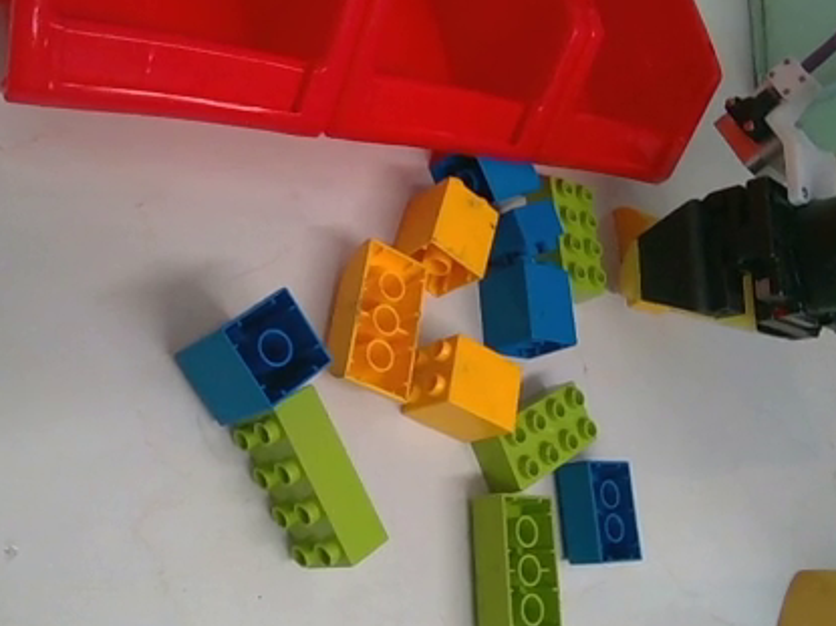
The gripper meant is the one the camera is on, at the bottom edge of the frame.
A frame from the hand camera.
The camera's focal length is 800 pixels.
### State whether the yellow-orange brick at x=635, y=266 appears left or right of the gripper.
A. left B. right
B. right

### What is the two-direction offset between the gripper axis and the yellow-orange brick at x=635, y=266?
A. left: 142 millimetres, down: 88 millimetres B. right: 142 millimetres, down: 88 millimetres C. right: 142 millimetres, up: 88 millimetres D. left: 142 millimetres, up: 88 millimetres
B. right: 142 millimetres, down: 88 millimetres

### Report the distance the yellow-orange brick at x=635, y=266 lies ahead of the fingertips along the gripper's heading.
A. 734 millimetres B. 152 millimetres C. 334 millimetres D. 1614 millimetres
C. 334 millimetres

